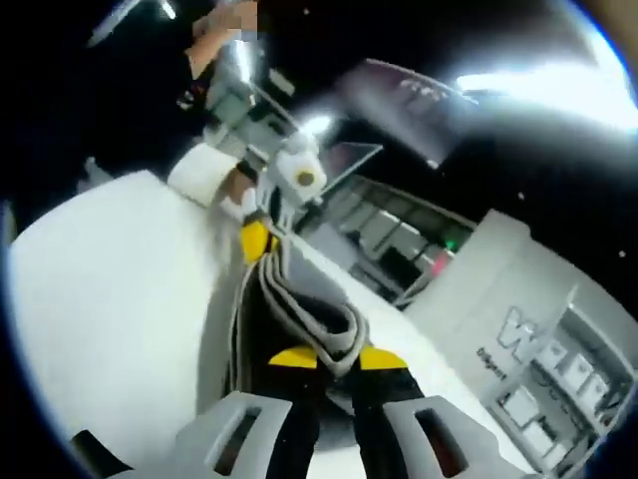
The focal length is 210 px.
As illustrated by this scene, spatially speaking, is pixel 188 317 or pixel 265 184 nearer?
pixel 188 317

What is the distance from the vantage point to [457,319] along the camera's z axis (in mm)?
2067

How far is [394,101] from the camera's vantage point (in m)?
0.586

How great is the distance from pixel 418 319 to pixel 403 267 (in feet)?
3.210

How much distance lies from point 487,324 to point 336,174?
2419 millimetres

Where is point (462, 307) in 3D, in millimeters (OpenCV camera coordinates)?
(1524, 696, 2081)

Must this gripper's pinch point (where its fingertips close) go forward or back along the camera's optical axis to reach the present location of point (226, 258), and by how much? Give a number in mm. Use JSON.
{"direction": "forward", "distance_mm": 120}

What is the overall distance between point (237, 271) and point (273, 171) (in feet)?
0.462

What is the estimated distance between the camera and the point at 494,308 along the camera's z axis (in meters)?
1.842

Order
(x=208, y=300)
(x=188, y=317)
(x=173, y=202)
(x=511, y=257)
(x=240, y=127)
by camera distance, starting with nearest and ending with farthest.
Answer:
1. (x=188, y=317)
2. (x=208, y=300)
3. (x=173, y=202)
4. (x=511, y=257)
5. (x=240, y=127)

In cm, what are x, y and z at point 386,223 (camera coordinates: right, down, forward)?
(120.4, -56.3, 457.2)

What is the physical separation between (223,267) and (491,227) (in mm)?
3023

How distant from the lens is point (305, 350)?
95 mm

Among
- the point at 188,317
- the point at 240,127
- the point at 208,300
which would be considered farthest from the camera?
the point at 240,127

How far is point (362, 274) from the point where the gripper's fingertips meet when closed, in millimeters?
2260

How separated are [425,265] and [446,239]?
1.990 ft

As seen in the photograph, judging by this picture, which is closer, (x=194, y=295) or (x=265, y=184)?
(x=194, y=295)

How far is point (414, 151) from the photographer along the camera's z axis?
544 mm

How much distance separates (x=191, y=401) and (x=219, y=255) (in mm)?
187

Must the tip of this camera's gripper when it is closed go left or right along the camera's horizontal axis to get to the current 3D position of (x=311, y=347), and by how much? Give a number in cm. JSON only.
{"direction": "left", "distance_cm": 2.1}

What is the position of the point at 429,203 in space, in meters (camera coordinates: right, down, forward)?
(1.967, -0.919, 3.911)

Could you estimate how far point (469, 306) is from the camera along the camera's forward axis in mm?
2034

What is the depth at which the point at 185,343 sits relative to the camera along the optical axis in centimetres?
11.2

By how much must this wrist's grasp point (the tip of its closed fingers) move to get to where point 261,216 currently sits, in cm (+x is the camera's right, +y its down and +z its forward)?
(-9.1, -9.2, 10.2)

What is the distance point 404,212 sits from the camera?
4.362 meters

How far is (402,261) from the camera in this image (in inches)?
127.51

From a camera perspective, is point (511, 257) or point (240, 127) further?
point (240, 127)
